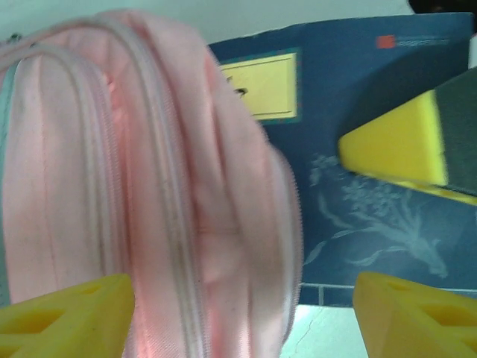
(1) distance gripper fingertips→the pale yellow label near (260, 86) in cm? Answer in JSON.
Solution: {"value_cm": 8.8}
